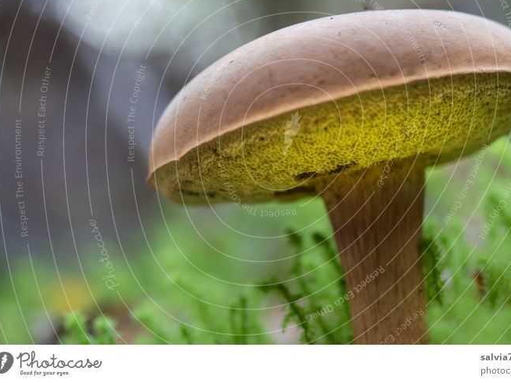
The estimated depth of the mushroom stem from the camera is 10.9 cm.
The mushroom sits 8.9 cm from the camera.
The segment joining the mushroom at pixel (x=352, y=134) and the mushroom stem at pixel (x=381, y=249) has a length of 3.0 cm.
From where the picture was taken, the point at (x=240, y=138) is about 8.5 cm away.
